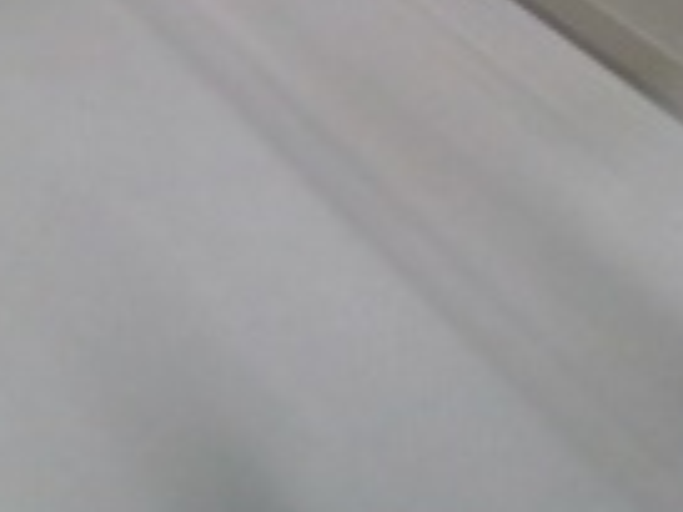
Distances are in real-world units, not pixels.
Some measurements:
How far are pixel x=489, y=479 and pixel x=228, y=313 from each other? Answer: They're about 5.0 centimeters apart.
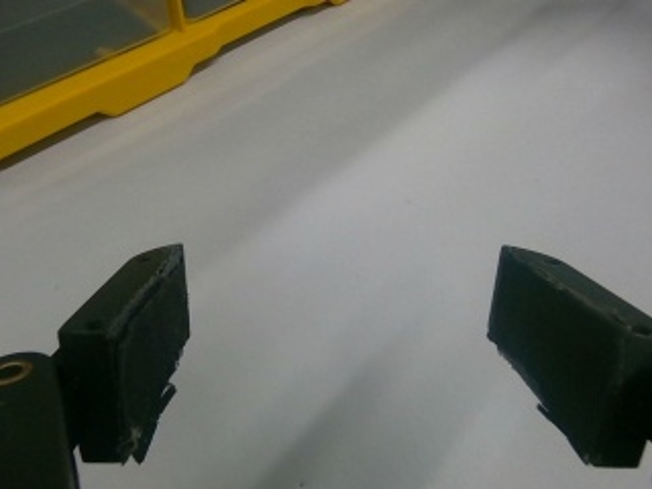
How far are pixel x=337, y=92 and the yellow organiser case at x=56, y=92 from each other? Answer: They're about 15.6 centimeters apart.
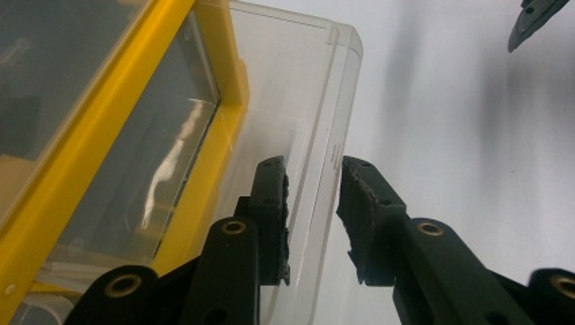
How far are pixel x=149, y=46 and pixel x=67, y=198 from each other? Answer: They're about 5.6 centimeters apart.
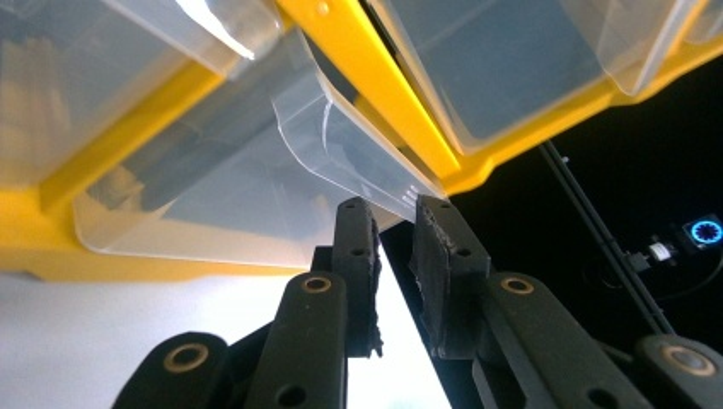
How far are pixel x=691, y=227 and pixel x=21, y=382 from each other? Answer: They're about 124.0 centimeters apart.
